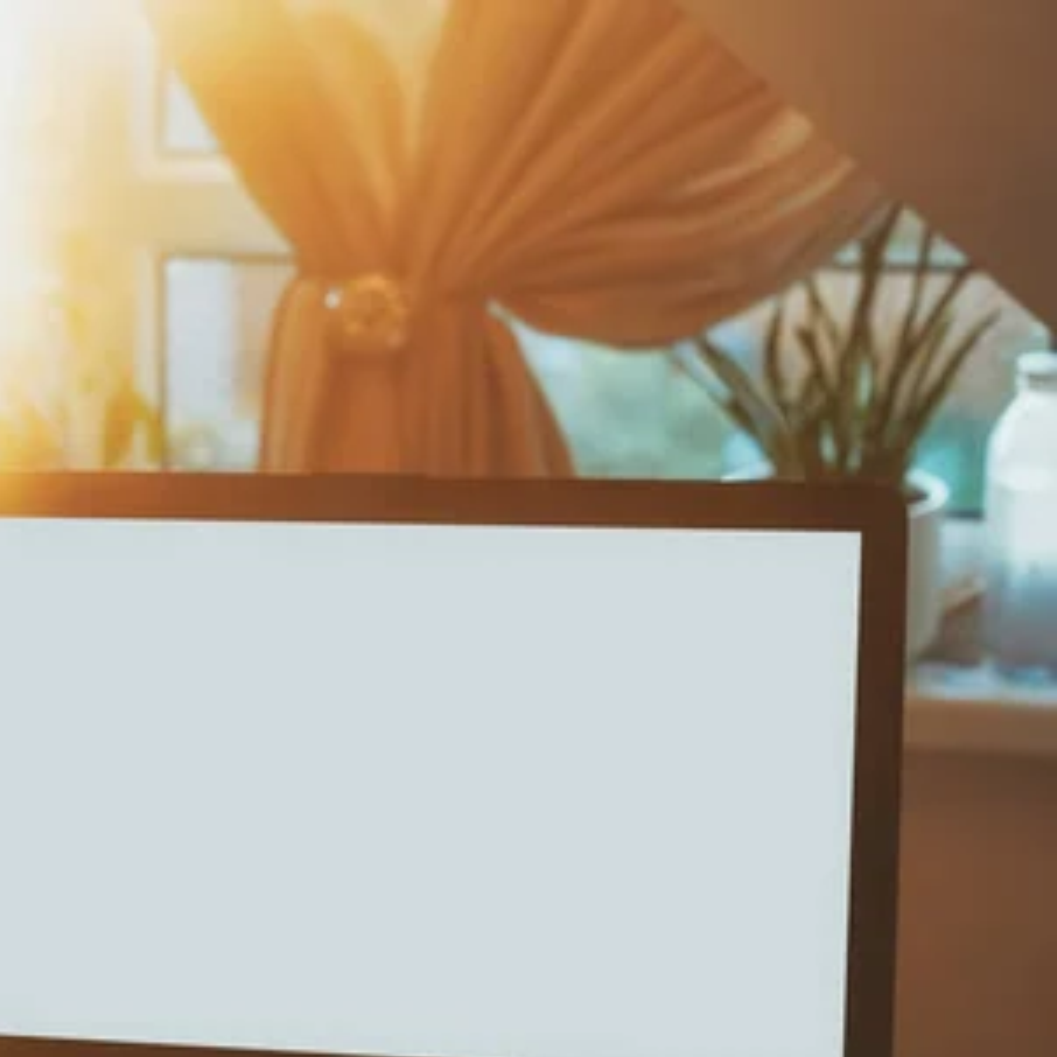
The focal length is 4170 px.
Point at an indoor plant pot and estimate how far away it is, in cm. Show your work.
Pixel: (915, 554)
Opposite edges: (764, 463), (946, 614)
Size in the image = sqrt((946 - 764)^2 + (614 - 463)^2) = 236 px
True size: about 12.8 cm
Distance = focal length * true size / size in the image = 4170 * 12.8 / 236 = 226.2 cm
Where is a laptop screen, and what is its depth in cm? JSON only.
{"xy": [383, 789], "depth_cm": 156.8}
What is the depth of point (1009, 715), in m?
2.21
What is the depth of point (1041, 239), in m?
1.78
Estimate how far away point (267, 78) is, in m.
2.17
